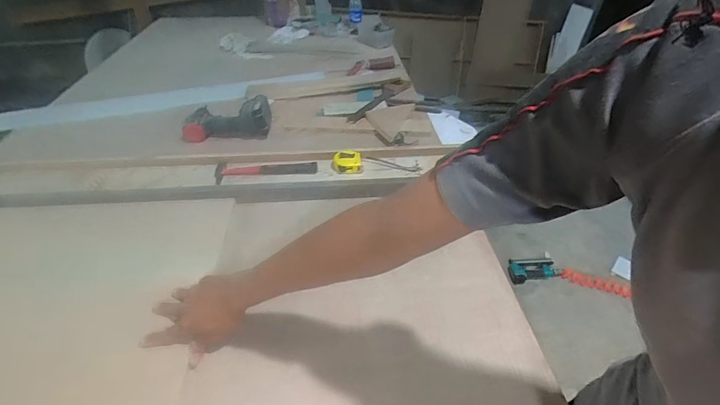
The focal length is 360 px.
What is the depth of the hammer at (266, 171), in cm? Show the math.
Opposite edges: (215, 174), (317, 164)
Physical span across the view ≈ 25.0 cm
Span in the image = √((317 - 215)² + (174 - 164)²) = 102 px
Distance = focal length × physical span / span in the image = 360 × 25.0 / 102 = 88.2 cm
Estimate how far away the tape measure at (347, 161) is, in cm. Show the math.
Opposite edges: (332, 161), (362, 161)
Physical span across the view ≈ 7.4 cm
Span in the image = 362 - 332 = 30 px
Distance = focal length × physical span / span in the image = 360 × 7.4 / 30 = 88.8 cm
